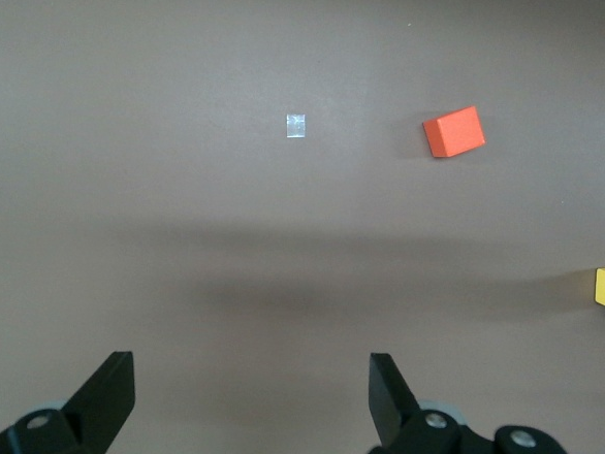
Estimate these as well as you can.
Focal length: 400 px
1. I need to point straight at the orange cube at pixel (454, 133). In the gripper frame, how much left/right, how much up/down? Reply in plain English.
It's 224 mm to the right and 127 mm up.
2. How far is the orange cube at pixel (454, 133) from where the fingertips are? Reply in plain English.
419 mm away.
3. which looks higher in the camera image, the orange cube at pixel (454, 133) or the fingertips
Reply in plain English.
In the camera image, the orange cube at pixel (454, 133) appears higher than the fingertips.
